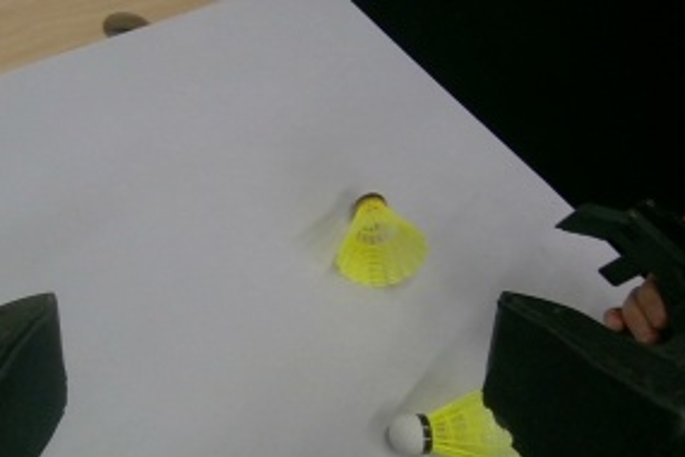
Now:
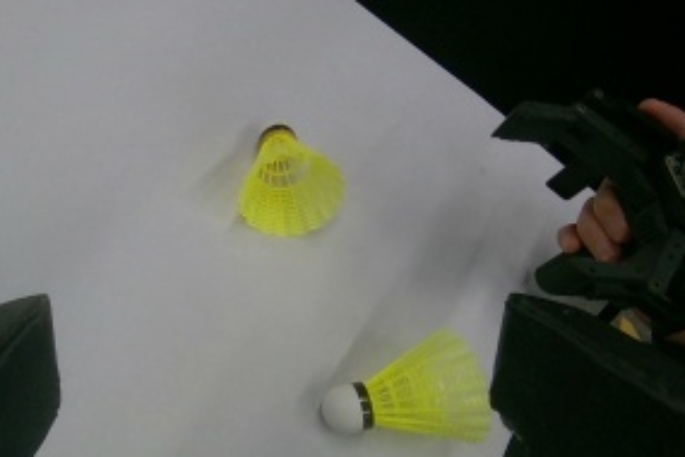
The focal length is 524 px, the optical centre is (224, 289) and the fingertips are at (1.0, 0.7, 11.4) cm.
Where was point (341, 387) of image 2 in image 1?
[407, 415]
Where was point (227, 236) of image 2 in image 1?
[320, 281]
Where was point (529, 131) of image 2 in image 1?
[588, 227]
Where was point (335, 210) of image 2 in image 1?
[414, 269]
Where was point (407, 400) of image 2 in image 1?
[461, 434]
